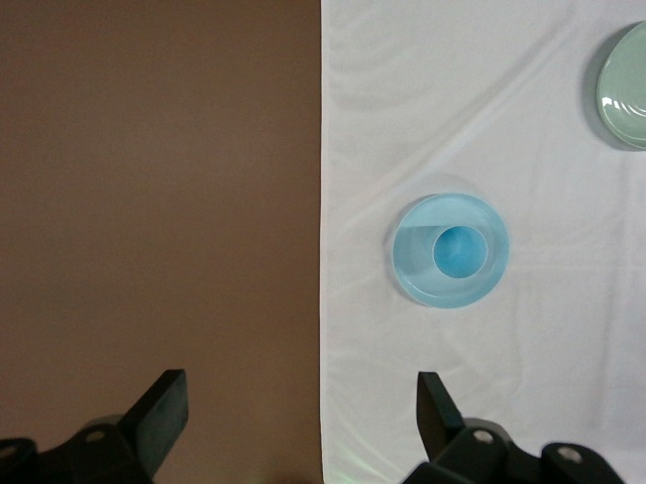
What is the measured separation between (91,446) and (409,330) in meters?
0.591

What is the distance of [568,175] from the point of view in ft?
1.996

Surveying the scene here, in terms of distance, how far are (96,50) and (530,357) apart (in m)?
0.844

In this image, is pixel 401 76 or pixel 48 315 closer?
pixel 401 76

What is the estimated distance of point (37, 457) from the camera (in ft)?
0.335

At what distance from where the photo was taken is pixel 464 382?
66.6 cm

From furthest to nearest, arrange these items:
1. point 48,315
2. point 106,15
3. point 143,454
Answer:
point 48,315
point 106,15
point 143,454

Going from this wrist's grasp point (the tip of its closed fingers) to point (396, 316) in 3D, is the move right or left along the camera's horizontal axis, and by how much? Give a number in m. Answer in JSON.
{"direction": "right", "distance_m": 0.126}

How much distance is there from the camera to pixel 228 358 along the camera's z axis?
65.8 centimetres

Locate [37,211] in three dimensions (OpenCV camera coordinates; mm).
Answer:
(-459, -56, 617)

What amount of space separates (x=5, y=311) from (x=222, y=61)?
1.782ft

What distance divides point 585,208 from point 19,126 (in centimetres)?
89.3

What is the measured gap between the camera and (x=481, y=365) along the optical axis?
26.02 inches

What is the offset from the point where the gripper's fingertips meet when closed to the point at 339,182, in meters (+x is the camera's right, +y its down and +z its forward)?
(0.031, -0.162, 0.445)

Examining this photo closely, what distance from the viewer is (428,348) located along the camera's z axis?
65.5 centimetres

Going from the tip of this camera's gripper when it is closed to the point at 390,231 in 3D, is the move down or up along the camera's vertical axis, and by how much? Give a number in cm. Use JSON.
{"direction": "up", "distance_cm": 8.6}

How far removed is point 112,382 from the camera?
2.186ft

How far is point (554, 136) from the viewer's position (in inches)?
23.56

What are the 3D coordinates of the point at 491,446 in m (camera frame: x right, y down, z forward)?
(0.043, 0.052, 0.100)

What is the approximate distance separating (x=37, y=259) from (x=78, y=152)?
189 millimetres

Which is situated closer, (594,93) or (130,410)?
(130,410)

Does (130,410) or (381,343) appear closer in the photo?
(130,410)

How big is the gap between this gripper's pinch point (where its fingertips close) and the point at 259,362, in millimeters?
523

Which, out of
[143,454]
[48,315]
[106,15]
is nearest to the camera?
[143,454]

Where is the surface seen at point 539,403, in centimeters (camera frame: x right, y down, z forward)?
(37.0, 27.4, 67.3)

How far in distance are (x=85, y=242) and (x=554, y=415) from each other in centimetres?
84.5

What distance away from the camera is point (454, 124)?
59.5 cm
